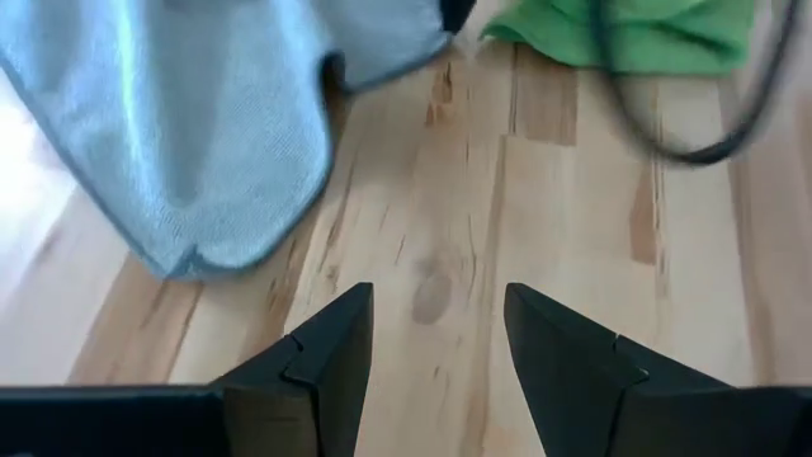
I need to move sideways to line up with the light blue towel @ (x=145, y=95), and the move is 15.1 centimeters to the left.
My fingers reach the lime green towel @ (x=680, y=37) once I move 15.8 centimeters to the right, 8.3 centimeters up and 18.3 centimeters forward.
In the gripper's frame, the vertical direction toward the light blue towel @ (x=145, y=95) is up.
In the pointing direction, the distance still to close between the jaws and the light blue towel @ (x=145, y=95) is 13.2 centimeters.
